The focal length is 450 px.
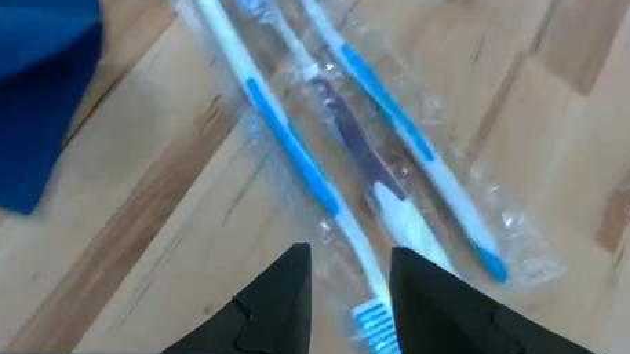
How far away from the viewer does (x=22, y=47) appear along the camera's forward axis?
5.59 inches

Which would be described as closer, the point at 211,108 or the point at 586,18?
the point at 211,108

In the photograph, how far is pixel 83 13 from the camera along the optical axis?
165 mm

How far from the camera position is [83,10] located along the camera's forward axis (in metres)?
0.165

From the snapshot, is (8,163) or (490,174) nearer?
(8,163)

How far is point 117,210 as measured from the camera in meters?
0.157

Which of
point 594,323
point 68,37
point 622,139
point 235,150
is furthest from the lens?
point 622,139

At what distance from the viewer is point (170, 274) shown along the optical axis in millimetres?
157

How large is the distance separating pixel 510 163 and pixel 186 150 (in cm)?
14.2

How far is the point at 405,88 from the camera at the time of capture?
7.80 inches

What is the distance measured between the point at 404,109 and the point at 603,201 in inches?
4.29

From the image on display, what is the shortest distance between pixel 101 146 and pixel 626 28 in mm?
266

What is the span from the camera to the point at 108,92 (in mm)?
165

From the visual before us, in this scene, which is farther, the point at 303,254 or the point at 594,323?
the point at 594,323

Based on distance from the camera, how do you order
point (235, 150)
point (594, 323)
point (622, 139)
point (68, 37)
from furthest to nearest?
point (622, 139)
point (594, 323)
point (235, 150)
point (68, 37)

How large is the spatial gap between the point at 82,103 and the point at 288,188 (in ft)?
0.269

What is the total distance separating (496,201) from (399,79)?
0.069 meters

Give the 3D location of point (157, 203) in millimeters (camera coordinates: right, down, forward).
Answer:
(-57, 10, 161)

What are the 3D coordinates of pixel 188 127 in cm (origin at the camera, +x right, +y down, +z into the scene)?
(-4.8, -1.9, 17.0)

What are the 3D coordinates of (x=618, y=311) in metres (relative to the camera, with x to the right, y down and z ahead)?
(0.139, 0.062, 0.204)

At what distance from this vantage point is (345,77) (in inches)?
7.42

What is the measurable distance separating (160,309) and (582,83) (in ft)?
0.728

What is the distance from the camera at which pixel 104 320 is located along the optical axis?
0.487 feet
